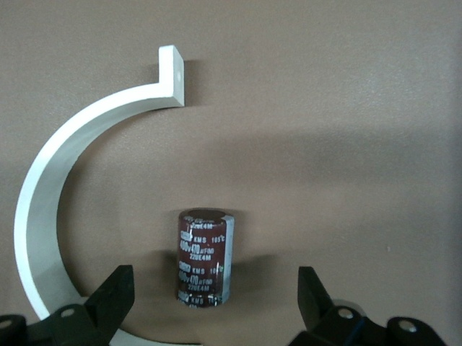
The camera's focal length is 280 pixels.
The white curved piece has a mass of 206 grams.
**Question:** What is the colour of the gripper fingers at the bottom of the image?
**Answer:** Black

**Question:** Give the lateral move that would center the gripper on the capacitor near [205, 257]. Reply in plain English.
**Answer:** 4 mm left to line up with the capacitor near [205, 257].

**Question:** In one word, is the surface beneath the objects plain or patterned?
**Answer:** Plain

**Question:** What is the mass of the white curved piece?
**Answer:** 206 grams

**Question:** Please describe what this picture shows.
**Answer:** A dark cylindrical capacitor with printed markings and a white curved piece rest on a plain surface, with two black gripper fingers visible at the bottom edge.

